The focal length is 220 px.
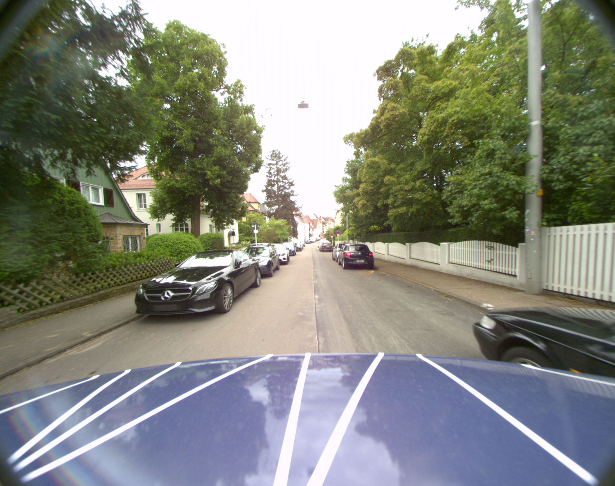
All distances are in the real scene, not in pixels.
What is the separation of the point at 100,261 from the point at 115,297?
1181mm

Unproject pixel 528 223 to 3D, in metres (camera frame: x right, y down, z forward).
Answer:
(5.40, -0.54, 5.32)

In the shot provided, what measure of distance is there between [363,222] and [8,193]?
21.0 meters

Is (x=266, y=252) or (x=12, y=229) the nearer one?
(x=12, y=229)

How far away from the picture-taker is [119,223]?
11973mm

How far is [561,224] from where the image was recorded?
5.10m

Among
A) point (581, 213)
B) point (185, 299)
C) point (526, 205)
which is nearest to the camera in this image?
point (185, 299)

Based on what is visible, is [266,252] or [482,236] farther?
[266,252]

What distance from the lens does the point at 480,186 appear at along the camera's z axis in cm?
604

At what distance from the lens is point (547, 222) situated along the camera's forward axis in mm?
5080

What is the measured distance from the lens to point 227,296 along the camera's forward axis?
5.06 metres

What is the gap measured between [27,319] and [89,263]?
5.81ft

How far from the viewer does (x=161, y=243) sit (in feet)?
34.7

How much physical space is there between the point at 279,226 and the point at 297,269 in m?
25.4

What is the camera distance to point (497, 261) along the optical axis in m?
6.69

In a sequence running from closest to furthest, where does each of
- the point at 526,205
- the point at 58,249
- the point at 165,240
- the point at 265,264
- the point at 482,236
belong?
1. the point at 58,249
2. the point at 526,205
3. the point at 482,236
4. the point at 265,264
5. the point at 165,240

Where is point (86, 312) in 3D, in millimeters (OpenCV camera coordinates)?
(-5724, 1713, 5552)

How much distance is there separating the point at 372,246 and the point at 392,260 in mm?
4757

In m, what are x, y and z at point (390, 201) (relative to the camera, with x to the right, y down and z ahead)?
(3.99, -2.15, 10.48)

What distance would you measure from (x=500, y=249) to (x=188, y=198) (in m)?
21.7

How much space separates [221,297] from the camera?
15.6 feet

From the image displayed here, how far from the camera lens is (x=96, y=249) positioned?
6.37 metres

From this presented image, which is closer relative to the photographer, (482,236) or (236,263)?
(236,263)
